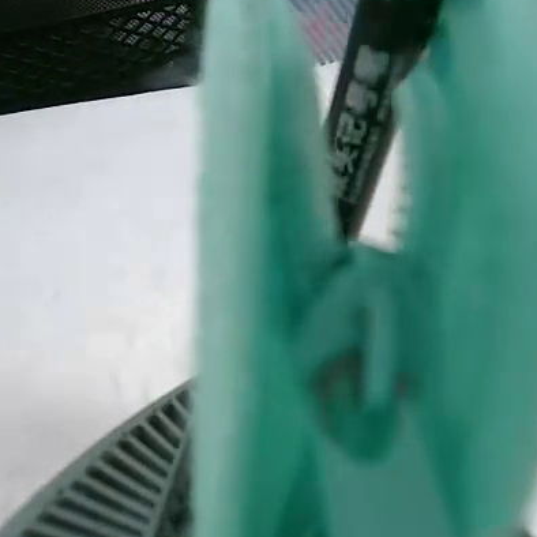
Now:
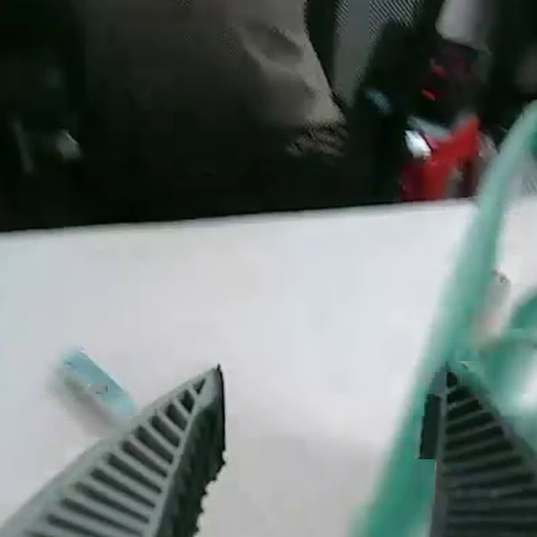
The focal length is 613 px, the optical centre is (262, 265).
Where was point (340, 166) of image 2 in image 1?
[158, 36]
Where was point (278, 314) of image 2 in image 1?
[77, 211]
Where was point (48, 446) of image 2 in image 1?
out of view
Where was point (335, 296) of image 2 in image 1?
[151, 180]
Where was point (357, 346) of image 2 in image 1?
[182, 237]
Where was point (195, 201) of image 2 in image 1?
out of view
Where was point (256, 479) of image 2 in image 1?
[55, 429]
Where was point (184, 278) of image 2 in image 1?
out of view
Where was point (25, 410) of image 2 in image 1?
out of view
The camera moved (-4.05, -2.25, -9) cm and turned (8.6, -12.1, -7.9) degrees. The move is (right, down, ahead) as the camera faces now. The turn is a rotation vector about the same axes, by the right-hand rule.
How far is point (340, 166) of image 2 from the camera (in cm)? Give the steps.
Same point in image 1: (158, 36)
Lens distortion: small
With the camera's turn undone = (158, 36) rotated by (-8.6, 12.1, 7.9) degrees = (315, 135)
Disparity in y = 135 − 166 = -31 px
Pixels from centre = 135 − 265 = -130 px
Depth = (focal length × move down − pixels from centre × move ahead) ÷ disparity = (613 × (-2.25) − (-130) × (-9)) ÷ (-31) = (-1379.25 − 1170) ÷ (-31) = -2549.25 ÷ (-31) = 82.2 cm
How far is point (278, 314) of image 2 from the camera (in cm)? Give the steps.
Same point in image 1: (77, 211)
Lens distortion: small
With the camera's turn undone = (77, 211) rotated by (-8.6, 12.1, 7.9) degrees = (214, 288)
Disparity in x = 214 − 278 = -64 px
Pixels from centre = 214 − 262 = -48 px
Depth = (focal length × move right − pixels from centre × move ahead) ÷ disparity = (613 × (-4.05) − (-48) × (-9)) ÷ (-64) = (-2482.65 − 432) ÷ (-64) = -2914.65 ÷ (-64) = 45.5 cm
